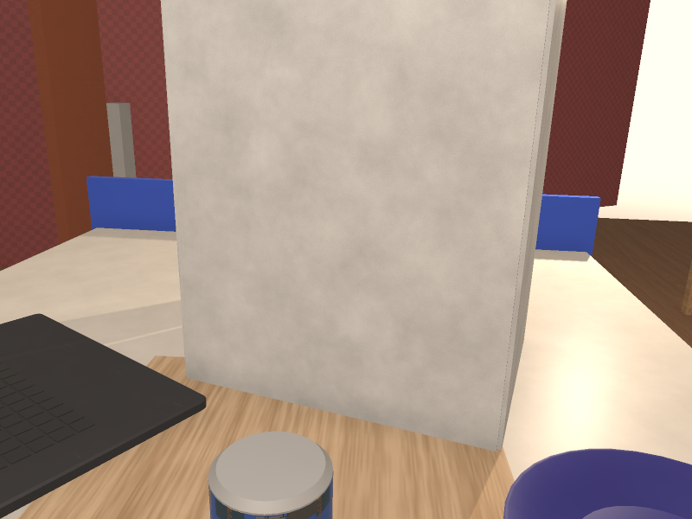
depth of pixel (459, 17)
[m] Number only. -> 0.43
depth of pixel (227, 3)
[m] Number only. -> 0.49
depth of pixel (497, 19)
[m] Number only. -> 0.42
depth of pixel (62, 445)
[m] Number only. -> 0.49
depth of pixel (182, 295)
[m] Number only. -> 0.60
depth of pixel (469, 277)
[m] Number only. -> 0.48
